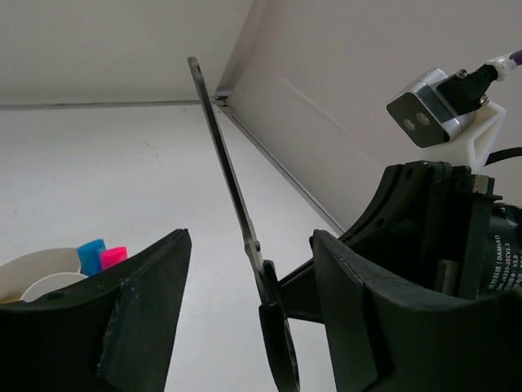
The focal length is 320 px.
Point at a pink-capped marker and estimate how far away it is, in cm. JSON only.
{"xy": [112, 256], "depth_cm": 30.1}
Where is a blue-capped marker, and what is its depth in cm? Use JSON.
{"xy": [90, 251], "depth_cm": 30.0}
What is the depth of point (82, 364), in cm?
6.5
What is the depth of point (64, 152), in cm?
50.7
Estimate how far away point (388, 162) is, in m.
0.675
